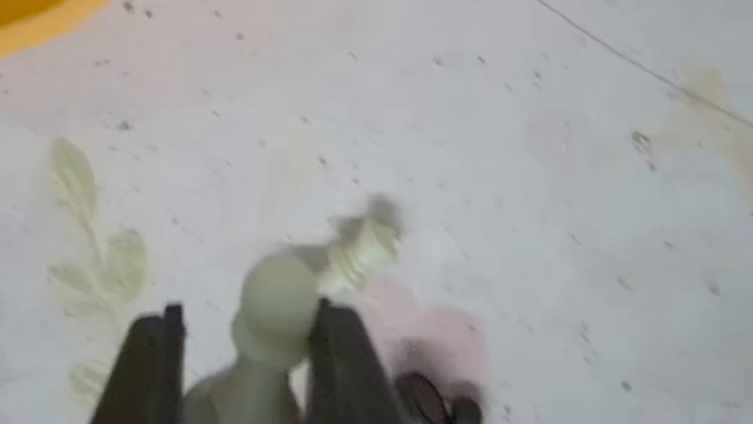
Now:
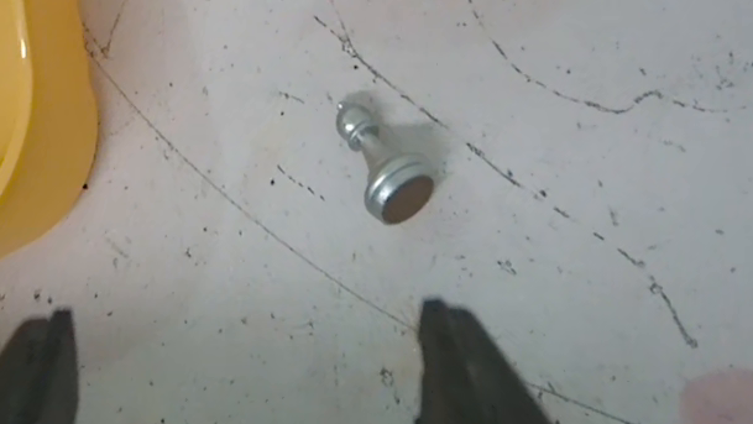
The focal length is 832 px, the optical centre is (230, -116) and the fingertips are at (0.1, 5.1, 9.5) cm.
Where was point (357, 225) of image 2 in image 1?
out of view
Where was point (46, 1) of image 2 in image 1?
out of view
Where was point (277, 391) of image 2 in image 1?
[483, 143]
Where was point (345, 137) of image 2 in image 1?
out of view
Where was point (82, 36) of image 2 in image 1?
out of view
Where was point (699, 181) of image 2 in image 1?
out of view
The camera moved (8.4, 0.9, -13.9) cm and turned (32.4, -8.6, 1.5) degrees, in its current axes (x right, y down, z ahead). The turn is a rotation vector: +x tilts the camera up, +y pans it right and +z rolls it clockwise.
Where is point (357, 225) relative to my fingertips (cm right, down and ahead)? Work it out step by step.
In image 1: out of view, so can't triangulate
Depth ≈ 29.1 cm
Right of the camera ≈ 4.4 cm
Down from the camera ≈ 11.2 cm
From the fingertips = (right, down, depth) - fingertips = (4.4, 11.2, 29.1) - (0.1, 5.1, 9.5) = (4.3, 6.1, 19.6) cm
Between the fingers? no
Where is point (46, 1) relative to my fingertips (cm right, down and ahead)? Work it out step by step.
In image 1: out of view, so can't triangulate
Depth ≈ 32.6 cm
Right of the camera ≈ -7.2 cm
Down from the camera ≈ 4.3 cm
From the fingertips = (right, down, depth) - fingertips = (-7.2, 4.3, 32.6) - (0.1, 5.1, 9.5) = (-7.3, -0.8, 23.1) cm
Between the fingers? no
